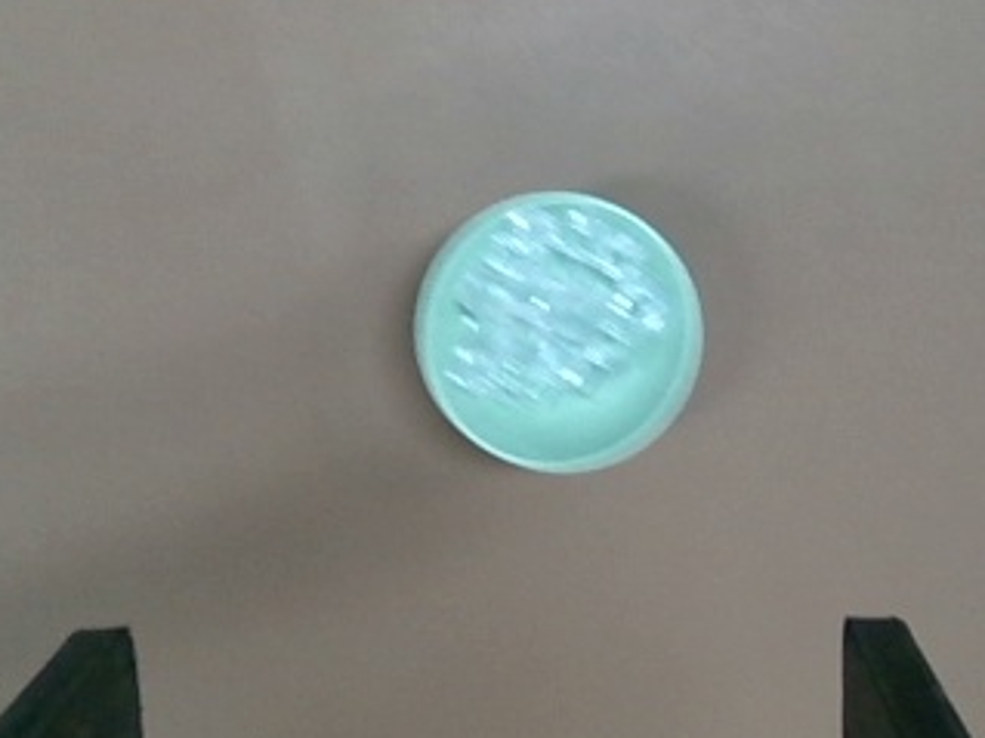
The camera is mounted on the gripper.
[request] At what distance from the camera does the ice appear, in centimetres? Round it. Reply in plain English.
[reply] I'd say 61 centimeters.
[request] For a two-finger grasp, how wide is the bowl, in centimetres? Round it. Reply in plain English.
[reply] About 14 centimeters.
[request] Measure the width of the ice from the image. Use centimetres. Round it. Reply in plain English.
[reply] It's about 11 centimeters across.
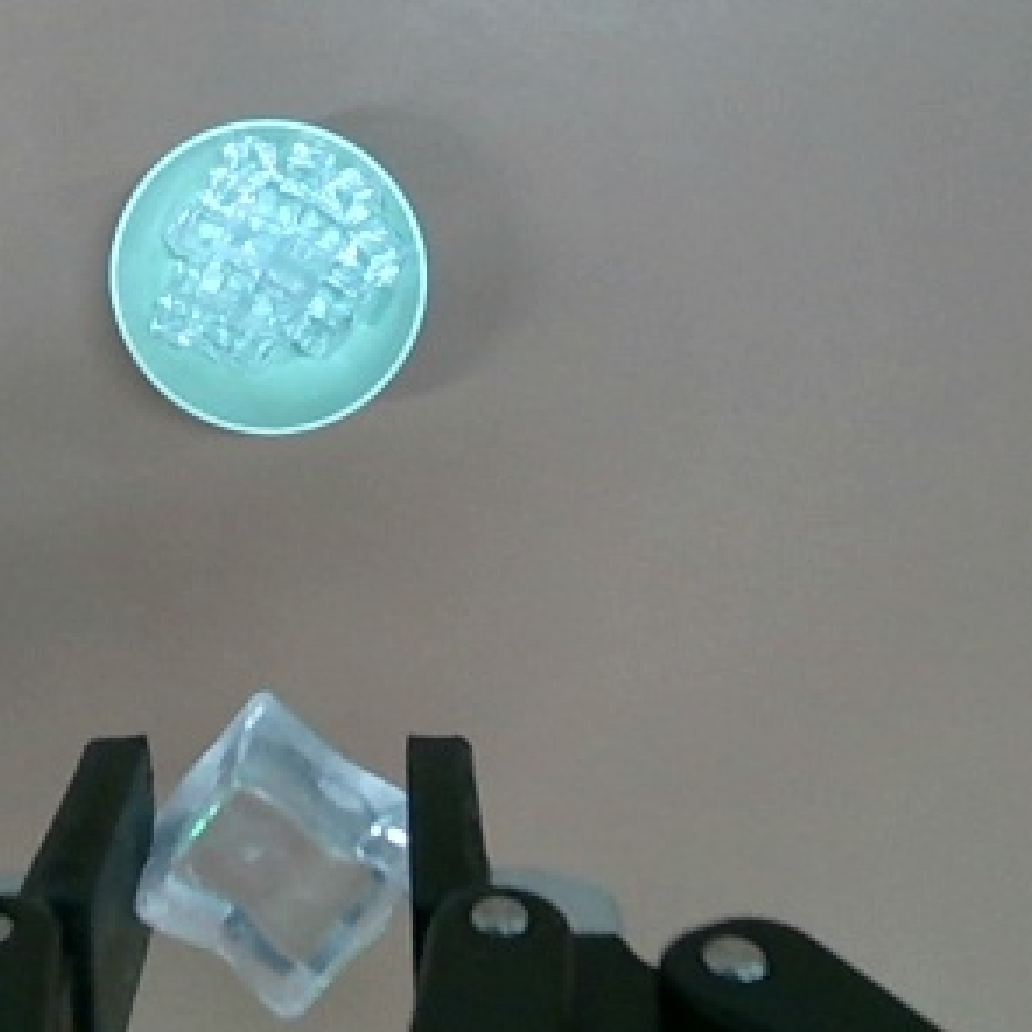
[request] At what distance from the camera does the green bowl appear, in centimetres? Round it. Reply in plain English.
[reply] I'd say 60 centimeters.
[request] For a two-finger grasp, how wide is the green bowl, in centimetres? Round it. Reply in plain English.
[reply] About 14 centimeters.
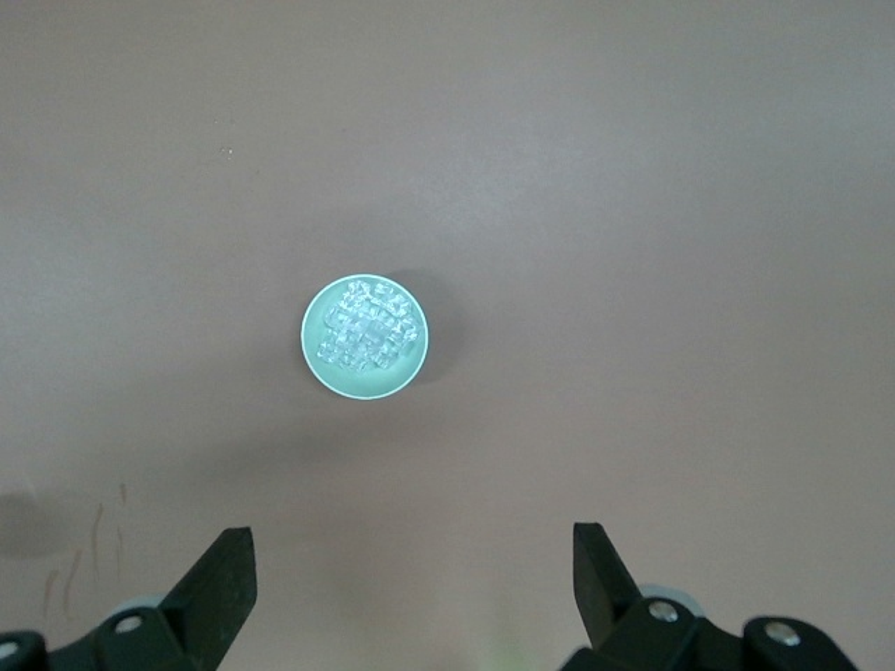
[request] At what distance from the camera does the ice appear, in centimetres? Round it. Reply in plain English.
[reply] I'd say 60 centimeters.
